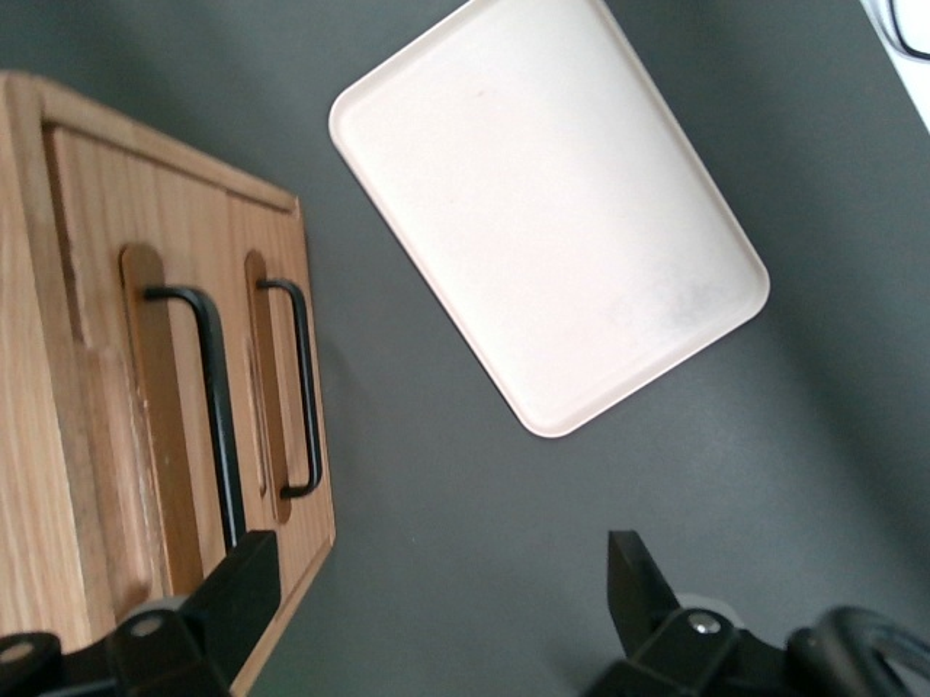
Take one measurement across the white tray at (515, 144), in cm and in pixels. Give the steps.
Actual span: about 38.2 cm
Edge pixels: (437, 26), (666, 369)
Span in the image = sqrt((666 - 437)^2 + (369 - 26)^2) = 412 px
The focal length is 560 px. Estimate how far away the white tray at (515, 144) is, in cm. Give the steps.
Distance = focal length * actual span / span in the image = 560 * 38.2 / 412 = 51.9 cm
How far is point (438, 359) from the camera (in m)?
0.545
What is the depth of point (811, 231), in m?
0.516
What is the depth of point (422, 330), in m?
0.542
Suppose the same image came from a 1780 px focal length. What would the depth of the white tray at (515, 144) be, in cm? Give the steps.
Distance = focal length * actual span / span in the image = 1780 * 38.2 / 412 = 165.0 cm
